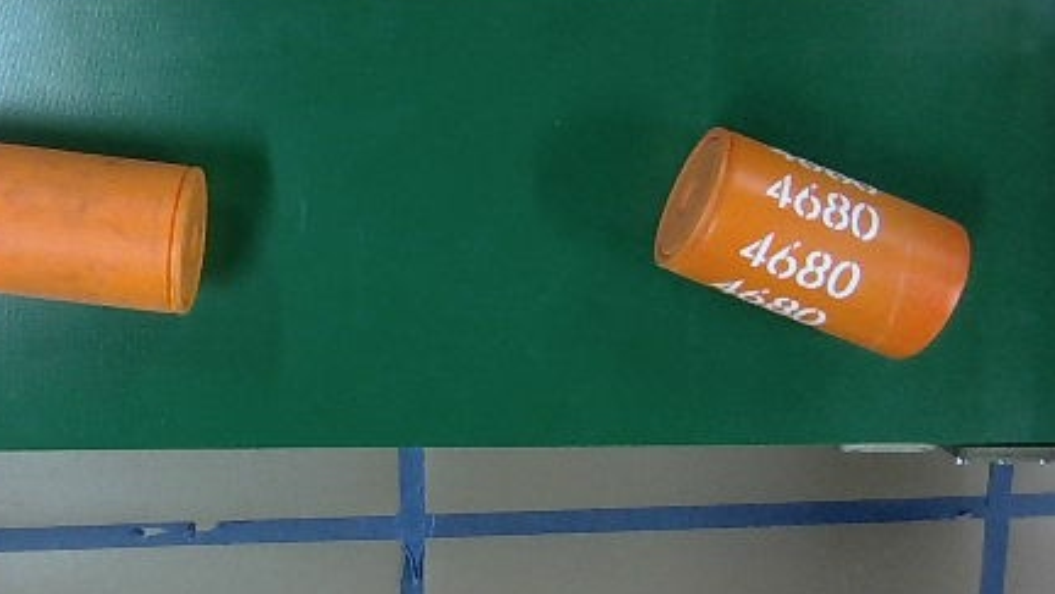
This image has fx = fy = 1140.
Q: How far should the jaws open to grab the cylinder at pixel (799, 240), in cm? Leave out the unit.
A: 4.5
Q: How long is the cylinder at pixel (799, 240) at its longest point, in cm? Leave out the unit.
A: 8.9
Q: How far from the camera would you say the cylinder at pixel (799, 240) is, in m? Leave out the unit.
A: 0.331
